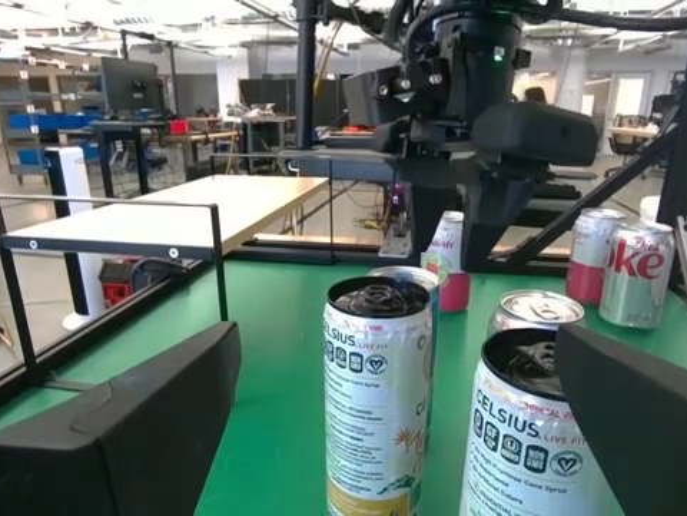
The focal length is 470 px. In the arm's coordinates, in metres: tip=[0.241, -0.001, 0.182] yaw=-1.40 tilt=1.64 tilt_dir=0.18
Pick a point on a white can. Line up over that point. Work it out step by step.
White can: pixel (377, 308)
Going straight down, the gripper lands: below the image
Offset right in the image: about 0.000 m
Offset up in the image: about 0.111 m
Image right, in the arm's axes = (cos(yaw), sin(yaw)) = (cos(-1.40), sin(-1.40)) = (0.170, -0.985)
Image up, in the arm's axes = (-sin(yaw), cos(yaw)) = (0.985, 0.170)
Move = offset right * image right + offset up * image up = 0.000 * (0.170, -0.985) + 0.111 * (0.985, 0.170) = (0.109, 0.019) m
Target = tip + move = (0.241, -0.001) + (0.109, 0.019) = (0.350, 0.018) m
Distance to move = sqrt(0.109^2 + 0.019^2) = 0.111 m
Lined up already (within 0.02 m)? 0.111 >= 0.02, so no
